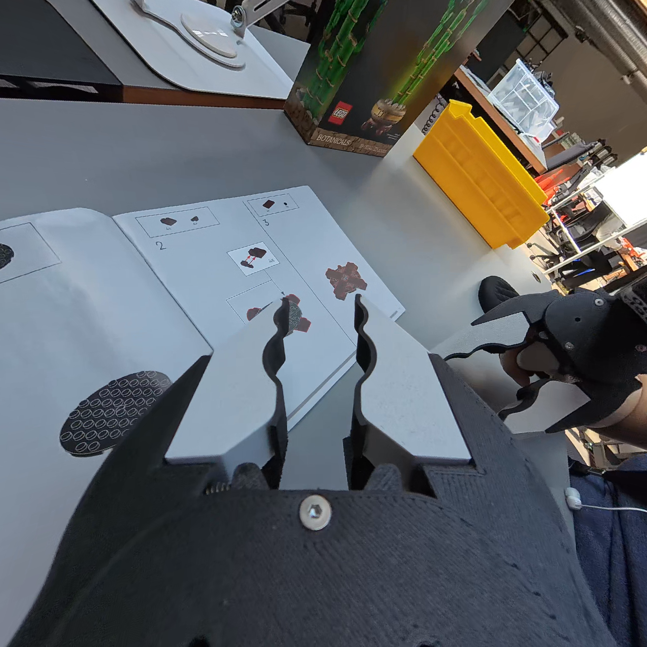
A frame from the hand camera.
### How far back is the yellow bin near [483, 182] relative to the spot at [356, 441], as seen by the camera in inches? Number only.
17.3

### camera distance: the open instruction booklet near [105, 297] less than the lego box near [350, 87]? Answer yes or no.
Yes.

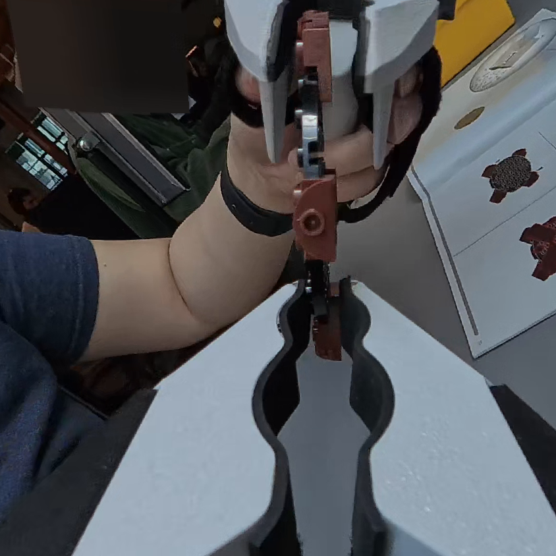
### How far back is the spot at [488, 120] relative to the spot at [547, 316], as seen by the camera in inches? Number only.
6.5

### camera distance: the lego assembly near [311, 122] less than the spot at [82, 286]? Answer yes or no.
Yes.

